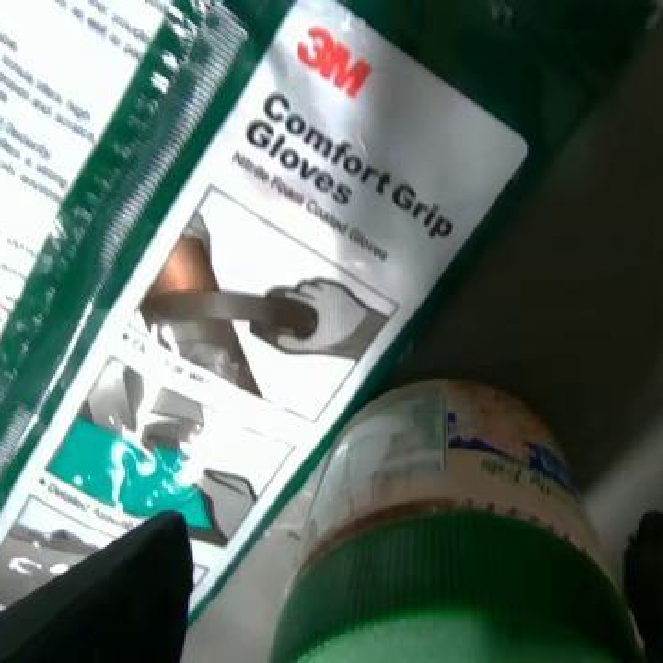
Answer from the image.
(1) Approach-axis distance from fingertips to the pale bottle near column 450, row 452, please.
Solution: 13 mm
